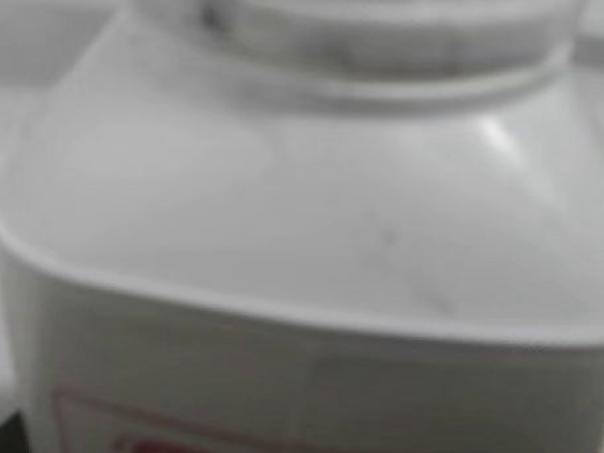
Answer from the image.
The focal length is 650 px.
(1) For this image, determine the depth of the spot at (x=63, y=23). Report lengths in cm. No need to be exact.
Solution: 27 cm.
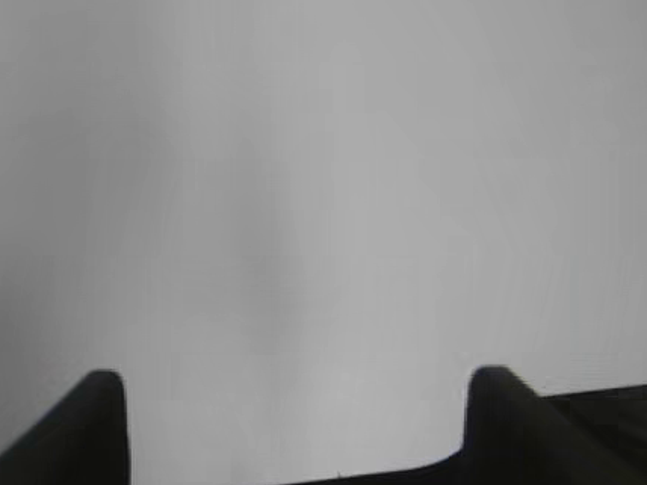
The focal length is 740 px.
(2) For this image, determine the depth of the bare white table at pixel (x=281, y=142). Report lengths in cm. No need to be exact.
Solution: 36 cm.
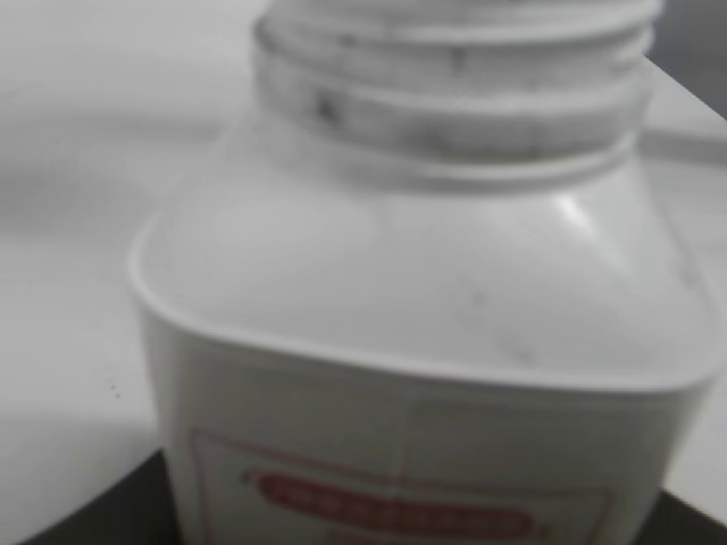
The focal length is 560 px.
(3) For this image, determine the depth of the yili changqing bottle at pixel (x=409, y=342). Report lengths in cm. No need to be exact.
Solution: 16 cm.
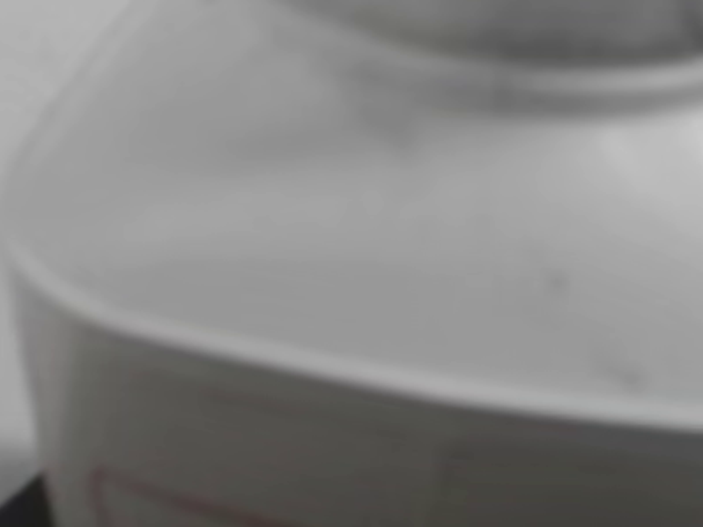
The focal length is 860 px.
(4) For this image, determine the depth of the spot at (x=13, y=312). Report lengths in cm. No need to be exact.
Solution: 16 cm.
